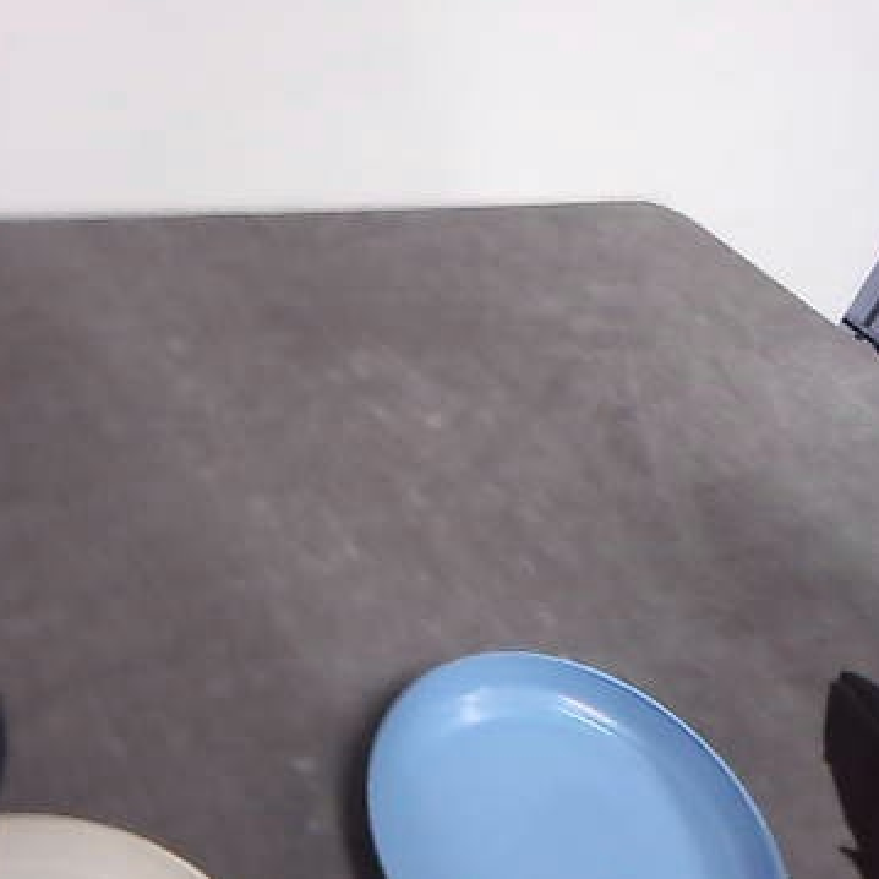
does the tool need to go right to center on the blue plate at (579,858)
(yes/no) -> Yes.
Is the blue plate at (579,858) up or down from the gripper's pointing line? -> Down.
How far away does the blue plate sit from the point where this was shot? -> 0.506 metres.
